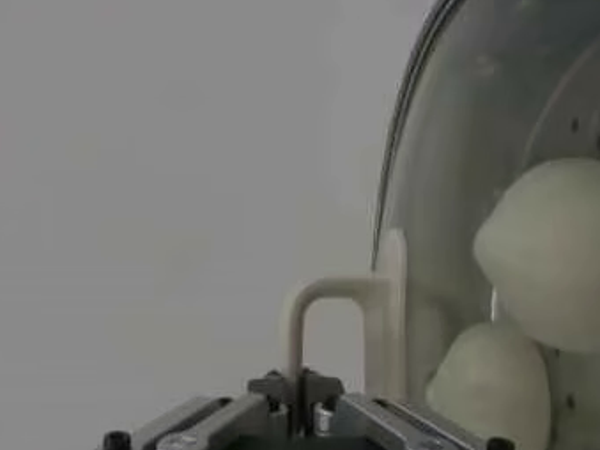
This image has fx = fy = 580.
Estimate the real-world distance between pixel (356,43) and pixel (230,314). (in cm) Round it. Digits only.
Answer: 27
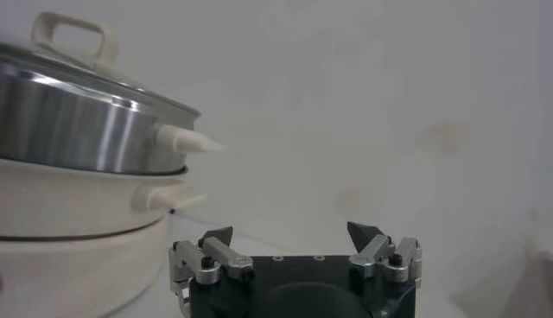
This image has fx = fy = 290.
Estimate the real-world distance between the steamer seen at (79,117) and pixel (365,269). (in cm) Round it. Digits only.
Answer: 22
